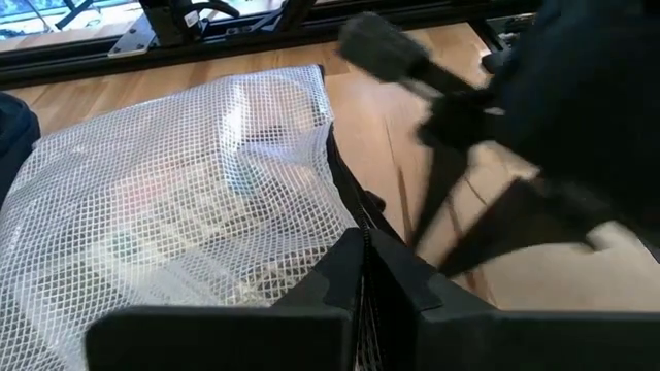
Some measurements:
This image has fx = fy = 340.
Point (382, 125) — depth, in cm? Maybe 29.8 cm.
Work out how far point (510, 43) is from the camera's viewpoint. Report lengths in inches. The depth is 15.1 in.
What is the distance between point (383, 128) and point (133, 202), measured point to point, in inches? My estimate is 7.9 in.
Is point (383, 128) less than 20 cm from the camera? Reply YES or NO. NO.
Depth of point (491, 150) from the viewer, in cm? That's 25.9 cm.
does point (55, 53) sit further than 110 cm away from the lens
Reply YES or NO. NO.
